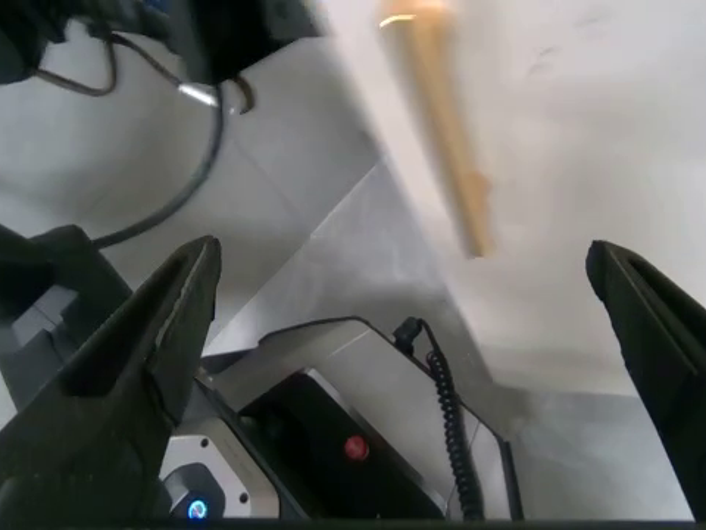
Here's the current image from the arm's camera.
What's the z-distance of the spot at 565,489 from the camera?
0.668 m

Is the spot at 540,490 further back in the scene than the spot at 439,460? Reply YES or NO.
YES

At what distance from the camera does the spot at 547,461 appear?
0.691 m

Identify the one closer to the camera: the spot at 133,264 or the spot at 416,383.
the spot at 416,383

Report the depth value at the spot at 416,298.
0.898 m

